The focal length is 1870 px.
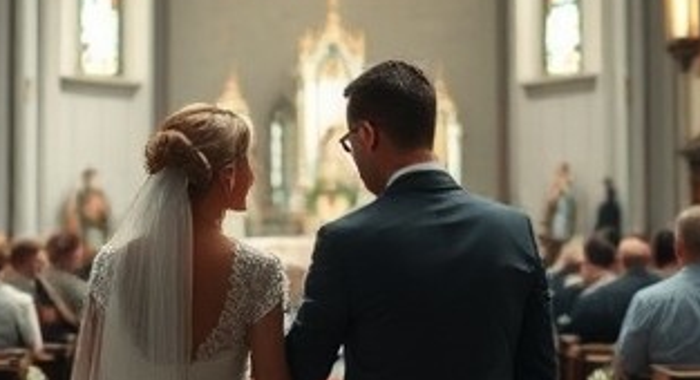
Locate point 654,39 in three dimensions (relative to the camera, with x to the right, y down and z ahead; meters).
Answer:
(3.76, -1.87, 23.08)

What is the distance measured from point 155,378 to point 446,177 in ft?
2.66

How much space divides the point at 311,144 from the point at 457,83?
3.40 m

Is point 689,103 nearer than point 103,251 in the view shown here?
No

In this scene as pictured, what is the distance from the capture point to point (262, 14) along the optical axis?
28868mm

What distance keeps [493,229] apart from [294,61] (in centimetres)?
2489

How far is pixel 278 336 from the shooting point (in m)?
4.11

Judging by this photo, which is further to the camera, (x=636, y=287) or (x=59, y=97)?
(x=59, y=97)

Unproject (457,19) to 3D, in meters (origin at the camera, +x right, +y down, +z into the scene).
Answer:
(1.67, -2.66, 28.94)

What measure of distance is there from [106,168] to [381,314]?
23895 millimetres

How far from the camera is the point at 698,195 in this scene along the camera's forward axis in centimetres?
2189

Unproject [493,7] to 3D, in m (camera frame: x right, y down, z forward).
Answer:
(2.22, -2.82, 28.90)

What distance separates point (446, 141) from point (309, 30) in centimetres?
279

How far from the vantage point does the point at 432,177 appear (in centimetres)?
393

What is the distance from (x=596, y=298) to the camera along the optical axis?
32.0 feet

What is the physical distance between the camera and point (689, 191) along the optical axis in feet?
74.2

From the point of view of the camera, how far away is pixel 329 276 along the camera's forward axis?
12.6ft

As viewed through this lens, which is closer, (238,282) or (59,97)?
(238,282)

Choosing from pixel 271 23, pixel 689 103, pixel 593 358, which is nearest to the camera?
pixel 593 358

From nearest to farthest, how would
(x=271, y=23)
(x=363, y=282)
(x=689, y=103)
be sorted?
(x=363, y=282) → (x=689, y=103) → (x=271, y=23)

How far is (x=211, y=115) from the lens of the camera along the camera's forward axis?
426cm

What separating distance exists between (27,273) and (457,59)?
17902mm

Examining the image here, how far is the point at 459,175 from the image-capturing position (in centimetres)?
2851
